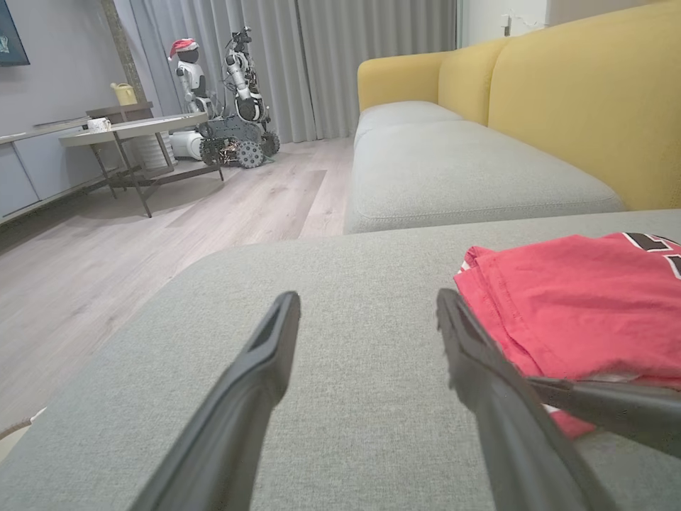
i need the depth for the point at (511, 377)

About 70 mm from the camera.

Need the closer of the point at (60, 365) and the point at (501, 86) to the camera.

The point at (60, 365) is closer to the camera.

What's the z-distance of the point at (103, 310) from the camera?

1168 mm, roughly.

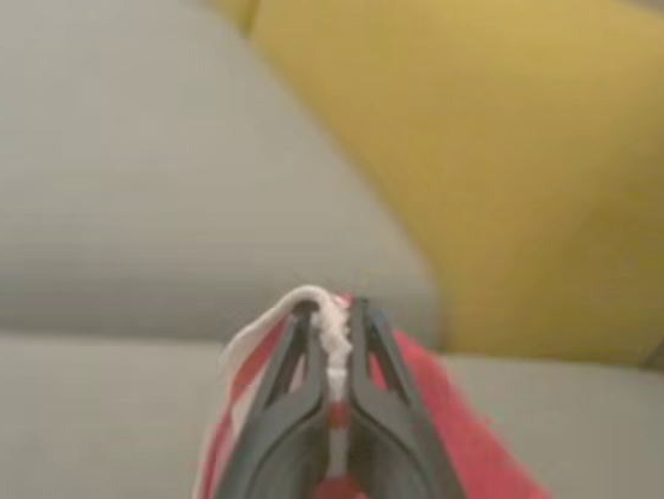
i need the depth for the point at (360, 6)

About 1021 mm from the camera.

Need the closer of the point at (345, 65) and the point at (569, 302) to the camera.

The point at (569, 302) is closer to the camera.

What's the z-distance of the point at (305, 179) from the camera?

729 mm, roughly.

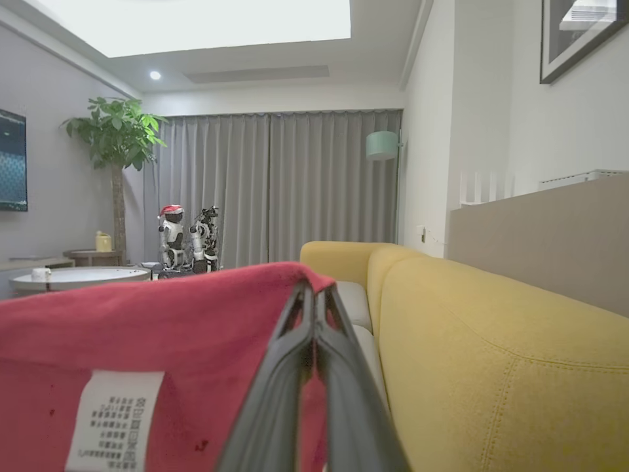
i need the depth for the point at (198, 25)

About 2681 mm from the camera.

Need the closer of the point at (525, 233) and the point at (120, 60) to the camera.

The point at (525, 233) is closer to the camera.

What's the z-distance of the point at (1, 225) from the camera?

2260 mm, roughly.

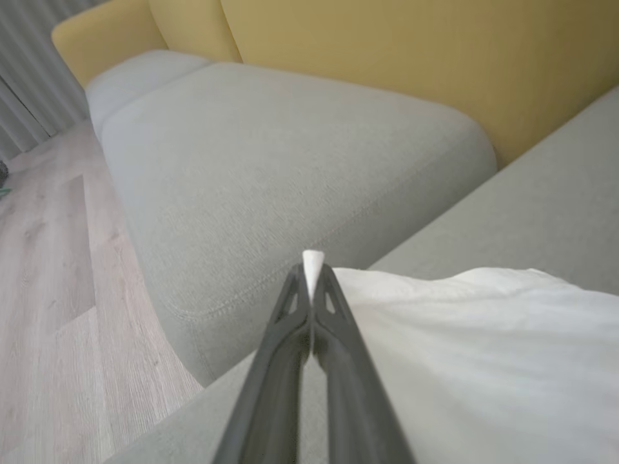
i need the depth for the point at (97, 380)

About 741 mm from the camera.

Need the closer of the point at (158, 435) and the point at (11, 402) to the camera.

The point at (158, 435) is closer to the camera.

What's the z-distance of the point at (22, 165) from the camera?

2332 mm, roughly.

